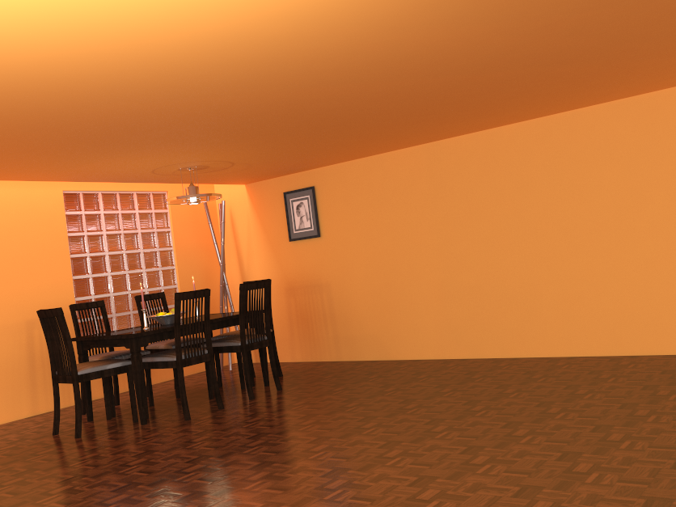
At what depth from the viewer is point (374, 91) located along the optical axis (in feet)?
12.1

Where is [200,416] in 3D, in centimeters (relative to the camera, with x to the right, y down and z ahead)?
(-87, 104, 457)

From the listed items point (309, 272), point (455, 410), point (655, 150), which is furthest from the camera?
point (309, 272)

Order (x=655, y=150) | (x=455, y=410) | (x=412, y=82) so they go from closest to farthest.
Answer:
(x=412, y=82)
(x=455, y=410)
(x=655, y=150)

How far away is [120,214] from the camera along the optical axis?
6.23 m

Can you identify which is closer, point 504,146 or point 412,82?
point 412,82

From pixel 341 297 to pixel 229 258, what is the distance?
140cm

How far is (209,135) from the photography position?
4280 mm

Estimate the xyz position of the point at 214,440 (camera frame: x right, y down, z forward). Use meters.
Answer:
(-0.66, 1.00, 3.86)

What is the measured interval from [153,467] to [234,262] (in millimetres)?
3705

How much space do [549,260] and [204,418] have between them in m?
2.62

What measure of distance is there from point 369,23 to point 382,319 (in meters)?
3.71

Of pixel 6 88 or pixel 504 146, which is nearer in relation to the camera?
pixel 6 88

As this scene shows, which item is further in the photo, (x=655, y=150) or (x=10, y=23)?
(x=655, y=150)

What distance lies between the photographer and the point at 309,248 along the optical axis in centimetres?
646

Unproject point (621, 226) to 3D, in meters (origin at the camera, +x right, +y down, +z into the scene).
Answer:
(1.91, -0.18, 4.82)

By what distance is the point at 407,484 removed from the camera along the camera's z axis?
2726mm

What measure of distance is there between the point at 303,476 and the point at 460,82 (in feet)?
6.87

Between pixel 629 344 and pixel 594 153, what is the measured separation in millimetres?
1319

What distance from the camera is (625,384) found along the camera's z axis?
3.98 meters

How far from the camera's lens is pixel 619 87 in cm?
437

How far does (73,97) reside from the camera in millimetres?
3091

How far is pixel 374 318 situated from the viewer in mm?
6076
